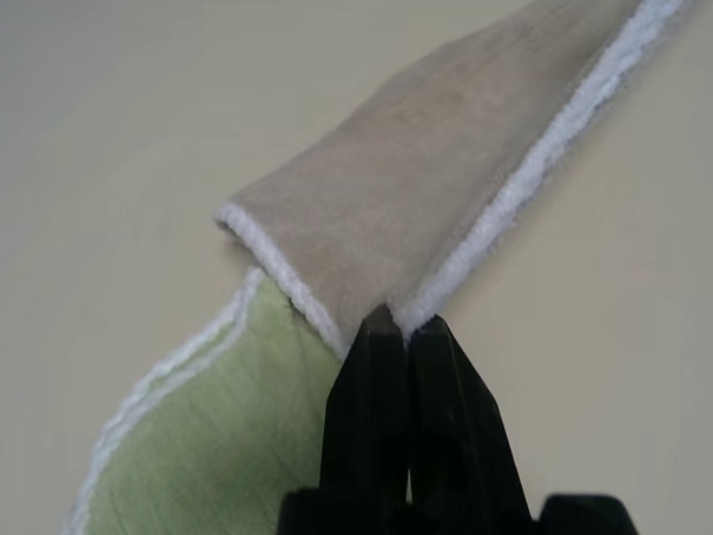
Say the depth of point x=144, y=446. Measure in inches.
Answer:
6.2 inches
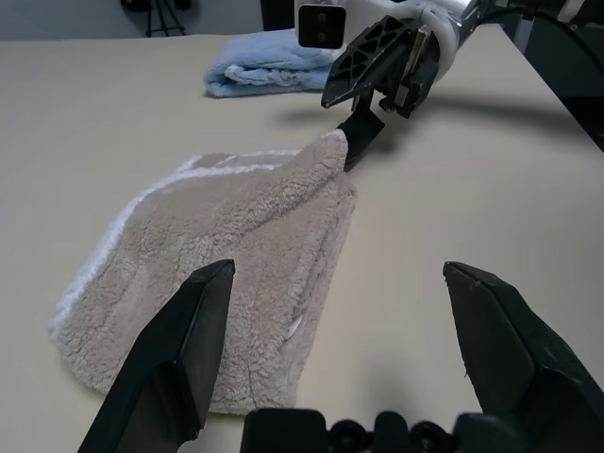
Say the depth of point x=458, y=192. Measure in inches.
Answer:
11.7 inches
